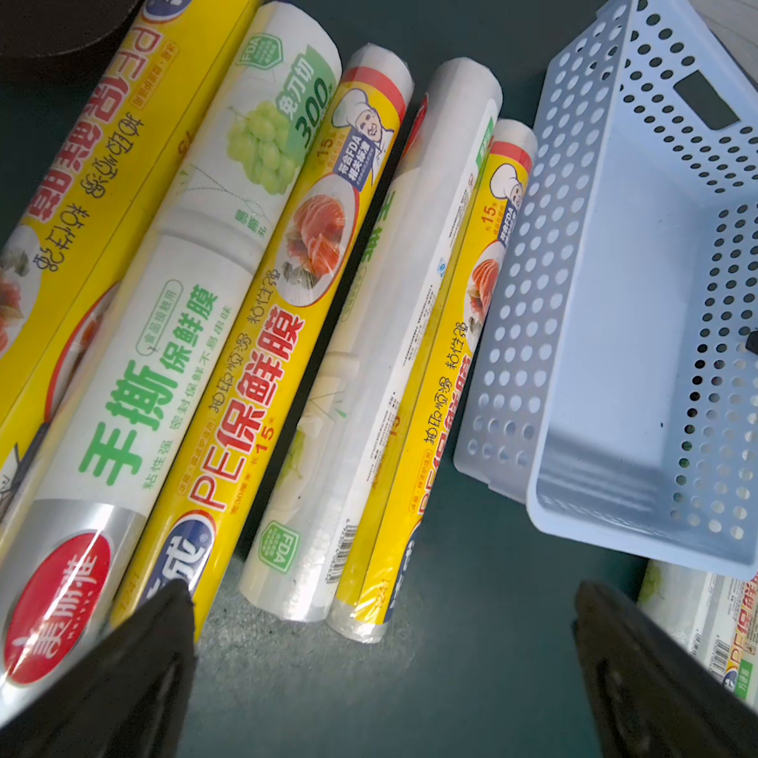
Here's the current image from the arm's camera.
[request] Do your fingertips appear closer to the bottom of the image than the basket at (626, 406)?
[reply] Yes
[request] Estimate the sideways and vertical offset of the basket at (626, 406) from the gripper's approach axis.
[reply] Right: 0.210 m, down: 0.112 m
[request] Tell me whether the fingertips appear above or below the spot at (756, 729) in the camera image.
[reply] Above
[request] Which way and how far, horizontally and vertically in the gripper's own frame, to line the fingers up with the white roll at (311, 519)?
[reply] Left: 0.038 m, down: 0.065 m
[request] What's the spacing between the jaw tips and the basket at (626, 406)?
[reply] Around 0.354 m
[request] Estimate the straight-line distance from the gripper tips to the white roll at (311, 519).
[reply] Around 0.117 m
